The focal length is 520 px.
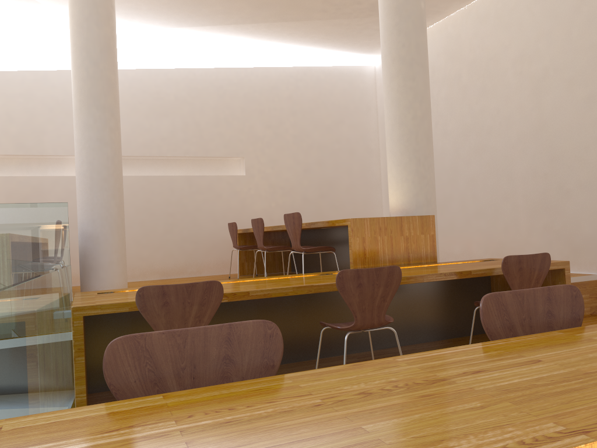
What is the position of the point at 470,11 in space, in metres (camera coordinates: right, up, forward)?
(2.06, 2.54, 6.18)

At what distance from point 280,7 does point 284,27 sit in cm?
59

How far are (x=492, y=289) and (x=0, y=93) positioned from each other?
5.93 m

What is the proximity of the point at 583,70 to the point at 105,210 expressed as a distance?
466 cm

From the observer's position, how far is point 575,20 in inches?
192

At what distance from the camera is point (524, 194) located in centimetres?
554

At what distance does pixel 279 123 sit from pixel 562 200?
4.00 metres

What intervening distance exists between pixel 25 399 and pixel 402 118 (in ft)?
12.4

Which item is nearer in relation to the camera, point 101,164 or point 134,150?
point 101,164

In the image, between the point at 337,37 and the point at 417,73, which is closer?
the point at 417,73

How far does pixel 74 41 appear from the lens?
487 cm

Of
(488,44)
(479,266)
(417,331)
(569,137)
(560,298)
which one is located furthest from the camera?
(488,44)

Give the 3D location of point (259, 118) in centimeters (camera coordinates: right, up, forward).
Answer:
(-56, 152, 746)

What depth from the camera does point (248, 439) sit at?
726mm

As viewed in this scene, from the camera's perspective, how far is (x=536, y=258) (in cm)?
314

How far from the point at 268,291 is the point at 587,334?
1724 millimetres

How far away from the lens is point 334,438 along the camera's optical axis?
0.71 metres

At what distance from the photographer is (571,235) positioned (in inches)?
198

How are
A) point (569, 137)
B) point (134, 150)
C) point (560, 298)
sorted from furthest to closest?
1. point (134, 150)
2. point (569, 137)
3. point (560, 298)

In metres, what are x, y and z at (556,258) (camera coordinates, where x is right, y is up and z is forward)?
(2.59, -0.35, 5.19)

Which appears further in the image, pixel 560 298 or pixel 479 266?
pixel 479 266

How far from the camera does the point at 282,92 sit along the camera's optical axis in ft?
25.0

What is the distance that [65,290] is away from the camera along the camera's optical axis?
2775 millimetres
